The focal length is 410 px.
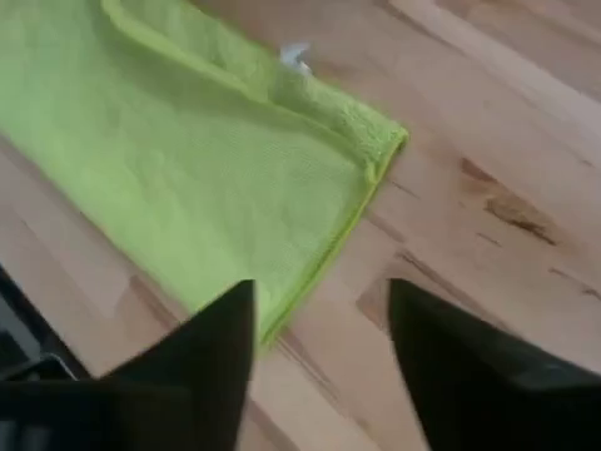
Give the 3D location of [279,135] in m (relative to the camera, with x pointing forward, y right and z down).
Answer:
(0.212, -0.011, -0.047)

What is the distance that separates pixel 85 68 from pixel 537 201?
27.1 cm

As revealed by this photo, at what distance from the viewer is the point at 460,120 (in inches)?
7.04

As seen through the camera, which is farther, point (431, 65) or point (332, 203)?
point (332, 203)

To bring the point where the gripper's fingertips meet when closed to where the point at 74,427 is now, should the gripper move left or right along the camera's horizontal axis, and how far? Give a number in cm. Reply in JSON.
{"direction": "left", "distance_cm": 2.7}

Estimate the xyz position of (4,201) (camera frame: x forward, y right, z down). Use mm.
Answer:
(305, -230, -19)

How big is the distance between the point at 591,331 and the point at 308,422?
0.467 feet

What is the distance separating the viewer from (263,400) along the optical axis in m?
0.232

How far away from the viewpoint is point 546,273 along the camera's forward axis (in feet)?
0.566

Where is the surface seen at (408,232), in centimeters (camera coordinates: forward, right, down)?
(19.2, 5.1, 0.3)

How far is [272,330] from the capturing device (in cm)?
22.5

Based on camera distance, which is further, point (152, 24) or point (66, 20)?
point (66, 20)

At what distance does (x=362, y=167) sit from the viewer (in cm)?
19.7

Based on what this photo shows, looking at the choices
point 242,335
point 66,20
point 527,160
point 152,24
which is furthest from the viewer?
point 66,20

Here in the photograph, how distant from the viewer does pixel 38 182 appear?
0.288 metres

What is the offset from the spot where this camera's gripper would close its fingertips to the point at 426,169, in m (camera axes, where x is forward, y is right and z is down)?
(0.077, 0.050, -0.044)

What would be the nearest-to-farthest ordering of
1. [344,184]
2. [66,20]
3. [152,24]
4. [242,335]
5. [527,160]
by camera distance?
[242,335] < [527,160] < [344,184] < [152,24] < [66,20]

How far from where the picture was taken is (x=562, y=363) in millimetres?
64

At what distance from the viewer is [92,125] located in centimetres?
26.2

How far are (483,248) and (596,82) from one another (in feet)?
0.252

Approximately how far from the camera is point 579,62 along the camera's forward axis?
0.527 ft

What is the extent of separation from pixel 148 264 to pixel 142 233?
2.0 cm

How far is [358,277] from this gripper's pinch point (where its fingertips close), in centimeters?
9.7

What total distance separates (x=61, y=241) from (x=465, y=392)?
0.294 m

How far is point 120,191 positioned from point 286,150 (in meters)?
0.119

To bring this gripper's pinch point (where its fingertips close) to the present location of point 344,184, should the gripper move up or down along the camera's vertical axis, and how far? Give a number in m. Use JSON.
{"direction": "up", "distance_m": 0.039}

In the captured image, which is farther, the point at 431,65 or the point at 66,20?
the point at 66,20
